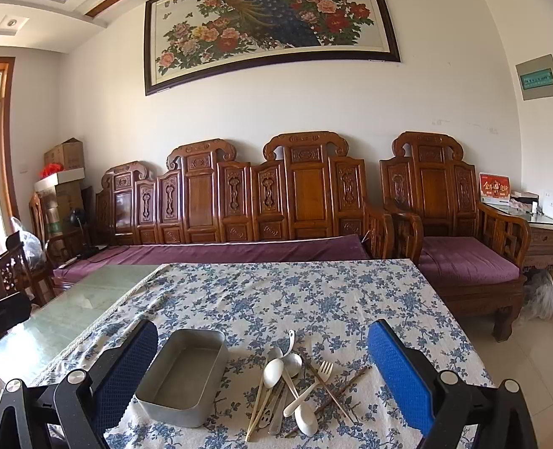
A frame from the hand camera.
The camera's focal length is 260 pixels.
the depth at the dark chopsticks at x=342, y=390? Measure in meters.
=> about 0.366 meters
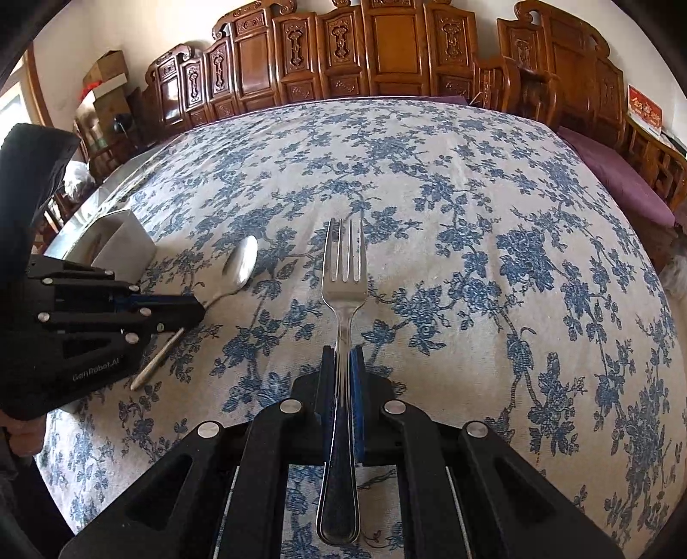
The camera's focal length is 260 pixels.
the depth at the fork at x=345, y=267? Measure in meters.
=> about 0.161 meters
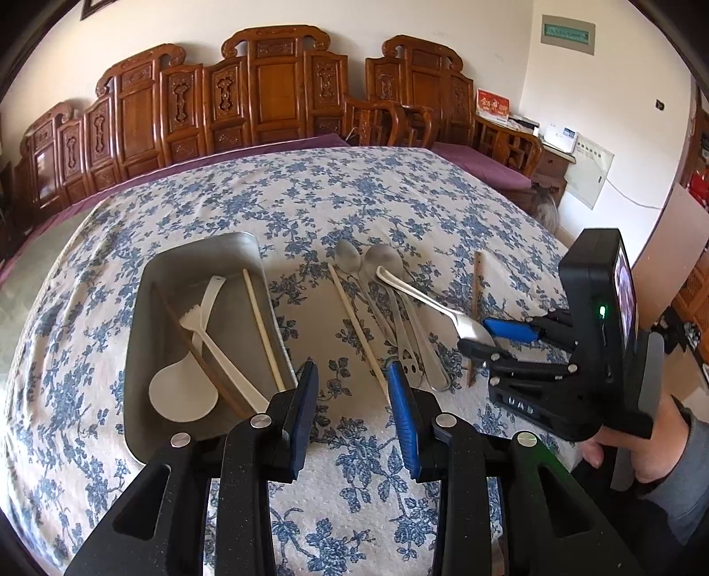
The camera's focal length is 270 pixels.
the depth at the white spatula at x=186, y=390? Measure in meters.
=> about 0.166 meters
